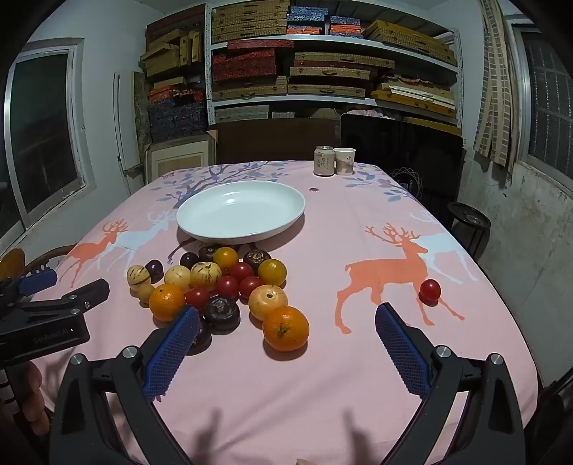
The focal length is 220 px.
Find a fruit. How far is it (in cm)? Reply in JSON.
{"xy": [285, 327], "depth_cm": 19.1}
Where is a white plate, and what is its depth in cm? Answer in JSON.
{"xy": [241, 212], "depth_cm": 45.2}
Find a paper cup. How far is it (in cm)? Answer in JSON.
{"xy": [343, 154], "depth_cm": 63.3}
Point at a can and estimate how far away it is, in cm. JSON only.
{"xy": [323, 152], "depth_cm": 62.8}
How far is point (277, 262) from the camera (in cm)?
27.9
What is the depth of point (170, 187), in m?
0.63
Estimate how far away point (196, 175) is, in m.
0.72
